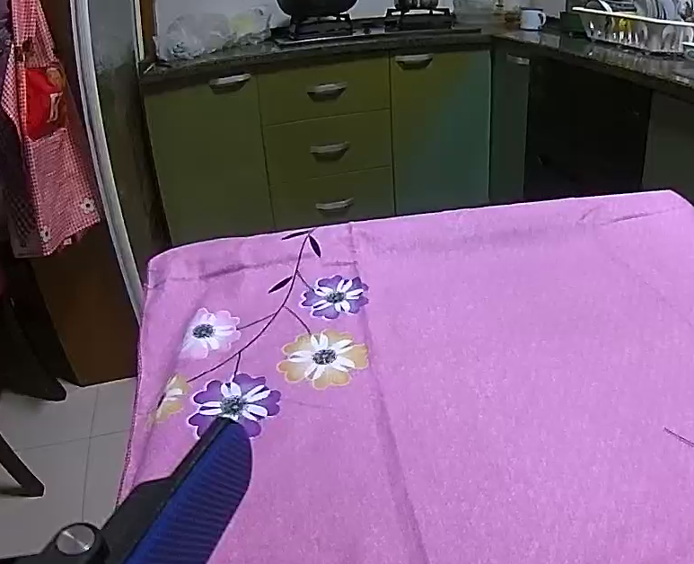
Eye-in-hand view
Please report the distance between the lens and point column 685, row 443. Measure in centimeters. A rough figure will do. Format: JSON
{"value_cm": 31}
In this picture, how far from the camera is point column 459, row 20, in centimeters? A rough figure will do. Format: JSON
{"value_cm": 218}
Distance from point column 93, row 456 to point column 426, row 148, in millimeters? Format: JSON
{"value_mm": 1538}
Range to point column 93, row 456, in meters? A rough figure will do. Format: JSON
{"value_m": 1.32}
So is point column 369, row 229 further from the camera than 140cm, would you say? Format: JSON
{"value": false}
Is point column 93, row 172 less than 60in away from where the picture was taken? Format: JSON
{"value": true}
